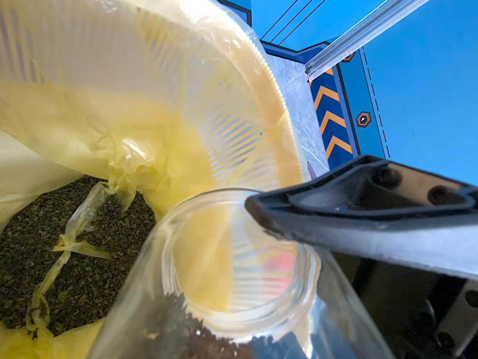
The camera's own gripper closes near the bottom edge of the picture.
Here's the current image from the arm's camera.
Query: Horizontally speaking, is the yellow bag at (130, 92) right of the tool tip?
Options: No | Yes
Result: No
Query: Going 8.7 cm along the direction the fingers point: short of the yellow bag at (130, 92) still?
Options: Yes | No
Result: Yes
